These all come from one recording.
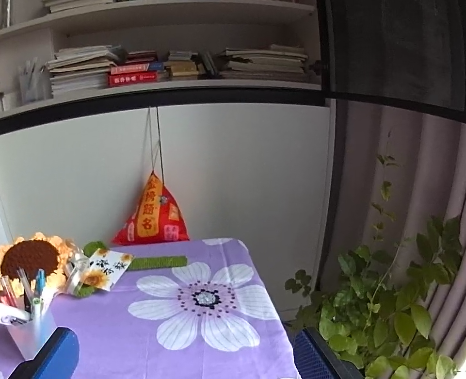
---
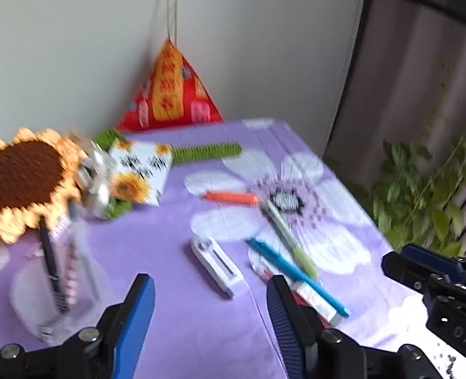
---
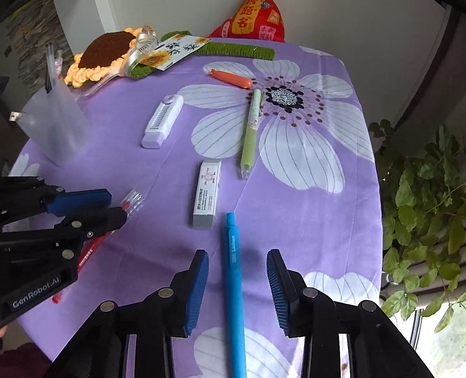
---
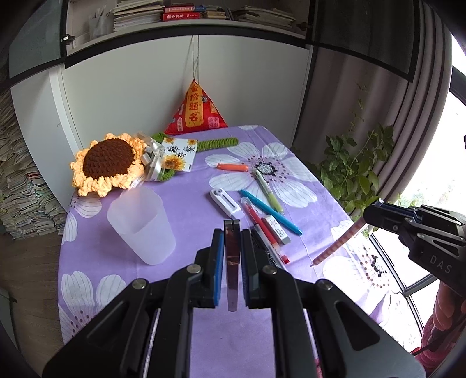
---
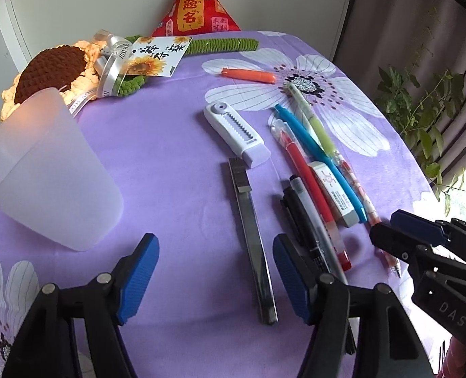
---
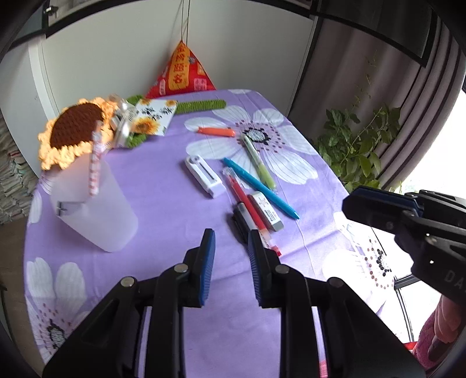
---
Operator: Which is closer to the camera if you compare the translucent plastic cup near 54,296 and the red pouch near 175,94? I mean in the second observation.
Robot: Closer: the translucent plastic cup
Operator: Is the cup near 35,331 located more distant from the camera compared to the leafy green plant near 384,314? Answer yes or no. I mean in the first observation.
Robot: no
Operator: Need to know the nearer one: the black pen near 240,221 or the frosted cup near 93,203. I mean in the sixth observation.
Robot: The frosted cup is closer to the camera.
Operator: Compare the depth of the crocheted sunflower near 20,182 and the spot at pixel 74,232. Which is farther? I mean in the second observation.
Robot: That's the crocheted sunflower near 20,182.
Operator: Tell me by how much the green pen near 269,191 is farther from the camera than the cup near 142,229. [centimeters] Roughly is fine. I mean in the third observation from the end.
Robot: Around 17 cm deeper.
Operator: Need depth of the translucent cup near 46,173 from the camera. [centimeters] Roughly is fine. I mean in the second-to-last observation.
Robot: I'd say 6 cm.
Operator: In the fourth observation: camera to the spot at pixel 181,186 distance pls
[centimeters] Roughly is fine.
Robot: It's 35 cm away.
